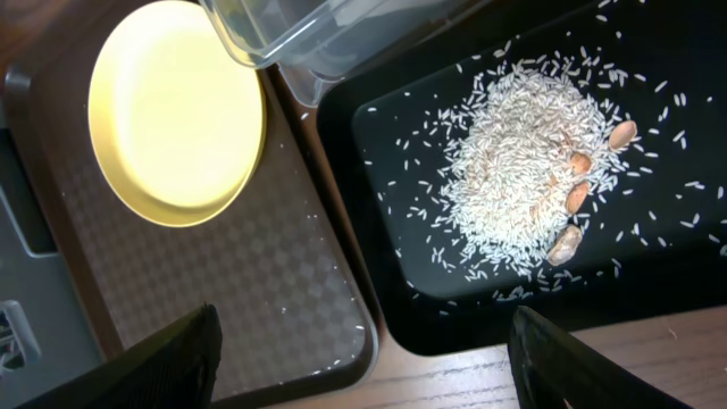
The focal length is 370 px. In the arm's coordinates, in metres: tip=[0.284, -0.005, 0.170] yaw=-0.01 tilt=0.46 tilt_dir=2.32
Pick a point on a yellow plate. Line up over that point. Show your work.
Yellow plate: pixel (177, 106)
Going straight down, the gripper lands at: (441, 228)
Offset right in the picture ≈ -0.230 m
Offset up in the picture ≈ 0.094 m
Picture right, in the arm's axes = (cos(yaw), sin(yaw)) = (cos(-0.01), sin(-0.01)) = (1.000, -0.010)
Picture up, in the arm's axes = (-sin(yaw), cos(yaw)) = (0.010, 1.000)
Move = offset right * picture right + offset up * picture up = -0.230 * (1.000, -0.010) + 0.094 * (0.010, 1.000) = (-0.229, 0.096) m
New position = tip + move = (0.284, -0.005) + (-0.229, 0.096) = (0.055, 0.091) m
Length of the move = sqrt((-0.229)^2 + 0.096^2) = 0.248 m
Lined up already (within 0.02 m)? 0.248 >= 0.02, so no
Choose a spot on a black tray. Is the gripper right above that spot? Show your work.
Black tray: pixel (445, 316)
Going straight down, the gripper lands at: (441, 228)
Offset right in the picture ≈ 0.005 m
Offset up in the picture ≈ -0.066 m
Picture right, in the arm's axes = (cos(yaw), sin(yaw)) = (cos(-0.01), sin(-0.01)) = (1.000, -0.010)
Picture up, in the arm's axes = (-sin(yaw), cos(yaw)) = (0.010, 1.000)
Move = offset right * picture right + offset up * picture up = 0.005 * (1.000, -0.010) + (-0.066) * (0.010, 1.000) = (0.004, -0.066) m
New position = tip + move = (0.284, -0.005) + (0.004, -0.066) = (0.288, -0.071) m
Length of the move = sqrt(0.004^2 + (-0.066)^2) = 0.066 m
Lined up (within 0.02 m)? 0.066 >= 0.02, so no
